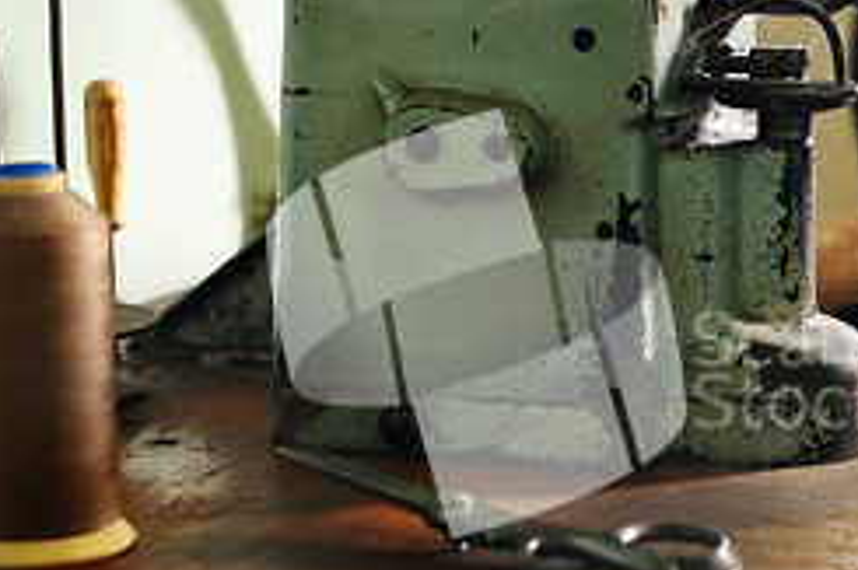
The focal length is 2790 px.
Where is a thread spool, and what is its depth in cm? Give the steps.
Pixel: (26, 375)
Opposite edges: (15, 166), (33, 568)
Size in the image = √((33 − 15)² + (568 − 166)²) = 402 px
Real size ≈ 16.7 cm
Distance = focal length × real size ÷ size in the image = 2790 × 16.7 ÷ 402 = 115.9 cm
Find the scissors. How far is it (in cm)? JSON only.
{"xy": [558, 540], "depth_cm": 118.7}
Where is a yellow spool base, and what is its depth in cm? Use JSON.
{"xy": [29, 550], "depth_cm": 117.0}
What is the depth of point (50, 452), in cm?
116.4
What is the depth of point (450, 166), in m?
1.331
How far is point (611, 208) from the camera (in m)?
1.328
